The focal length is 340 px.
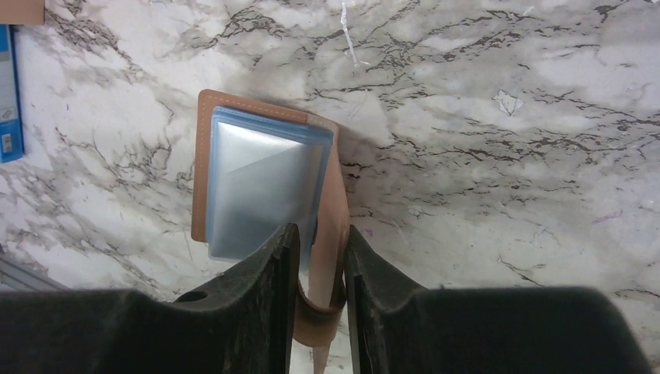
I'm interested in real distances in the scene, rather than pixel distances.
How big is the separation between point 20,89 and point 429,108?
36.7 cm

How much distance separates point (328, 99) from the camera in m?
0.180

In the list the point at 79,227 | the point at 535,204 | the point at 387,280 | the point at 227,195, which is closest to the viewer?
the point at 387,280

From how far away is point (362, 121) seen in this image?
17.6 centimetres

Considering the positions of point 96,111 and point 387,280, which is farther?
point 96,111

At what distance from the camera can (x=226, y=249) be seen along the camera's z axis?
0.197 meters

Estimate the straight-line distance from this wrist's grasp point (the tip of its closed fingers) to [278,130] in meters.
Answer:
0.059

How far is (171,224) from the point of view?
28.3 cm

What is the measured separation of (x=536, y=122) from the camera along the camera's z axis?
142 mm

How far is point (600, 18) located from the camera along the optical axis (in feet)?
0.400

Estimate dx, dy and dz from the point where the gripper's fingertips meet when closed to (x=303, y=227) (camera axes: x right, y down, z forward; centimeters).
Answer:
(-1.1, 0.3, 4.2)

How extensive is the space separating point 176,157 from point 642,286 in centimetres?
28.0

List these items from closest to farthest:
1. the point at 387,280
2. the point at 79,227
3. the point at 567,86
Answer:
the point at 387,280 → the point at 567,86 → the point at 79,227

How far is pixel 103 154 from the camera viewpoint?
28.9 centimetres

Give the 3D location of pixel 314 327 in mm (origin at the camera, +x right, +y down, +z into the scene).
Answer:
(-7, 58, 141)

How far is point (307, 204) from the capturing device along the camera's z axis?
0.186 metres

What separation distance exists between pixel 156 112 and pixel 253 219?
121mm

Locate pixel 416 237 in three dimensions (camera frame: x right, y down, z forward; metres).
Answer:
(0.047, 0.027, 0.187)

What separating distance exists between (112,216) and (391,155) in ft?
0.932

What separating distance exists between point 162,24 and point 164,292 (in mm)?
245

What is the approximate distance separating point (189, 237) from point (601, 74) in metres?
0.280

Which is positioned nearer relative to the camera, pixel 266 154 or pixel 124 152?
pixel 266 154

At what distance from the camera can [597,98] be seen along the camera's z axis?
5.14 inches

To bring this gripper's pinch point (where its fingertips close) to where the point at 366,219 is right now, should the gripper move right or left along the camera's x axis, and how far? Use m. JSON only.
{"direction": "right", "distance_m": 0.025}

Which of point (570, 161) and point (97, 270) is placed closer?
point (570, 161)

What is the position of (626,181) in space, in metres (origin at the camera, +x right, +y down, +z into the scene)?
(0.120, -0.003, 0.136)

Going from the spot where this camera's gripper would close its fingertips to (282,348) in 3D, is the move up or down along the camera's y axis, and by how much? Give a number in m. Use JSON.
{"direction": "down", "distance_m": 0.025}
